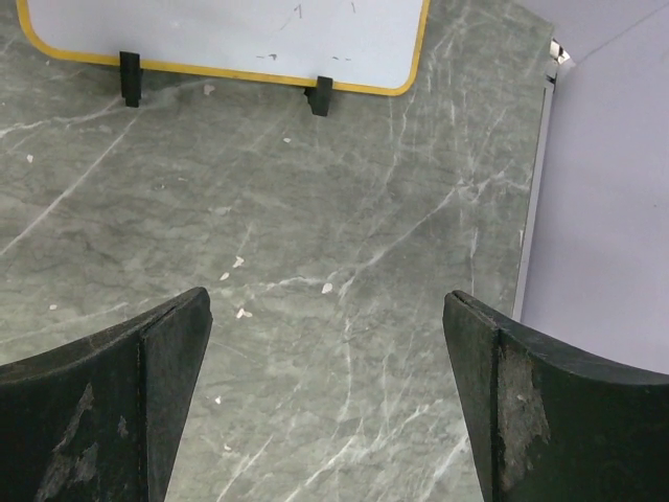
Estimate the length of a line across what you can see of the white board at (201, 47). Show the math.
True span ≈ 29.3 cm
Edge pixels: (37, 47), (419, 47)
Apparent span = 419 - 37 = 382 px
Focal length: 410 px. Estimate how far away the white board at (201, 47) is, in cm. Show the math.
Distance = focal length × true span / apparent span = 410 × 29.3 / 382 = 31.4 cm
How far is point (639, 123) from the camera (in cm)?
39.8
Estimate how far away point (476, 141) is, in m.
0.430
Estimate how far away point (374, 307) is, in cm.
36.6
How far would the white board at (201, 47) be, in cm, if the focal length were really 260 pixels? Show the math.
Distance = focal length × true span / apparent span = 260 × 29.3 / 382 = 19.9 cm
